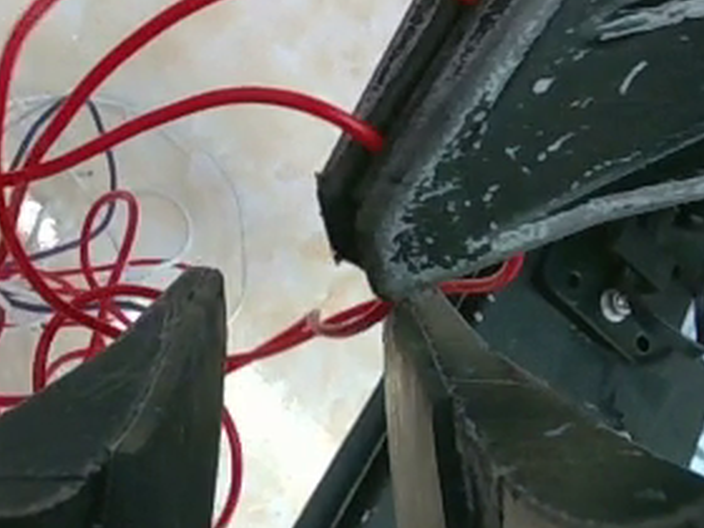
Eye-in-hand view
Which is closest to the camera between the spot at pixel column 511, row 338 and the spot at pixel column 446, row 8?
the spot at pixel column 446, row 8

How long would a straight line from the spot at pixel column 446, row 8 to the spot at pixel column 393, row 139 be?
About 16 millimeters apart.

What's the distance from my viewpoint to the spot at pixel column 401, row 390?
Maybe 110 millimeters.

From the camera, how far is the spot at pixel column 116, row 237?
Roughly 322 millimeters from the viewpoint.

Which object, the spot at pixel column 393, row 139 or the spot at pixel column 602, row 370, has more distance to the camera?
It would be the spot at pixel column 602, row 370.

Need depth of the spot at pixel column 592, row 297 from the camera.
About 405 millimeters.

How far is it from the spot at pixel column 602, row 370 over to the spot at pixel column 401, row 390?
I'd say 312 millimeters.

